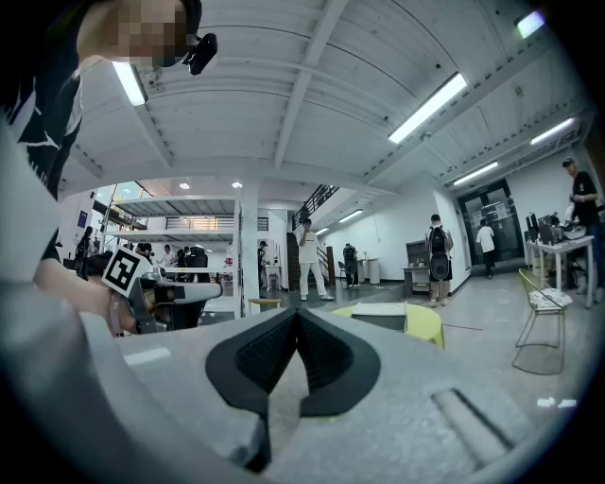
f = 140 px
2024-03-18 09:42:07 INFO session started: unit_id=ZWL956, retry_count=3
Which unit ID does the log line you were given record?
The log line records the unit ID ZWL956.
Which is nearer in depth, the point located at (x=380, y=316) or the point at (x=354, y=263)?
The point located at (x=380, y=316).
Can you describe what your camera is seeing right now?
I see a fisheye view of a large indoor space with a white ceiling and strip lights, several people standing around, shelves on the left, tables and chairs, and dark gripper fingers in the foreground.
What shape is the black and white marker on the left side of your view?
The marker is square.
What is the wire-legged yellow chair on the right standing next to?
It is standing next to a white table with dark items on it.
